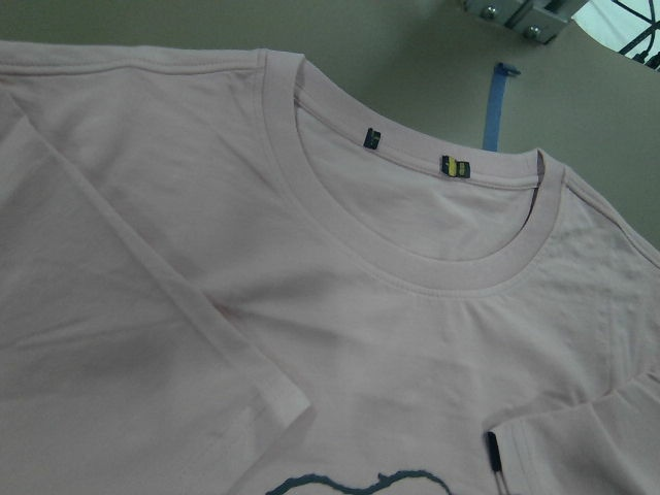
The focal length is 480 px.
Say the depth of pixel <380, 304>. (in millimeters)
241 mm

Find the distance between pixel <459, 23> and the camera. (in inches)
12.1 in

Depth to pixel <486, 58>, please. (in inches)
12.1 in

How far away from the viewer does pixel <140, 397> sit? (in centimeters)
19.7 cm

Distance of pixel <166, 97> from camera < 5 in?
No

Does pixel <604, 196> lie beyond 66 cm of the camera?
No

